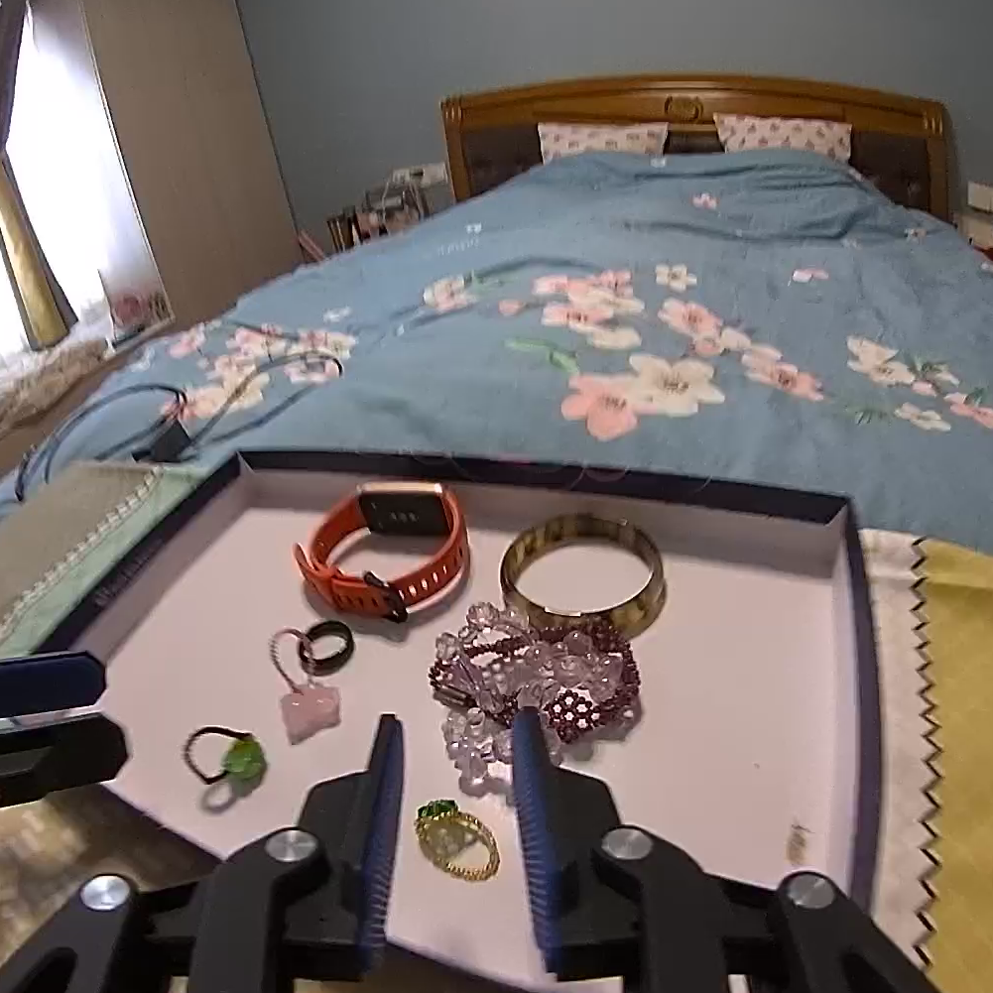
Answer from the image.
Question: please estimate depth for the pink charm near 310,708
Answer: 20.2 cm

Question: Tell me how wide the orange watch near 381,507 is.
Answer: 6.8 cm

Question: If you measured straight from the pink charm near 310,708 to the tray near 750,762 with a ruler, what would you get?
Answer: 14.4 cm

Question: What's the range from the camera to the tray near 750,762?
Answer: 16.3 cm

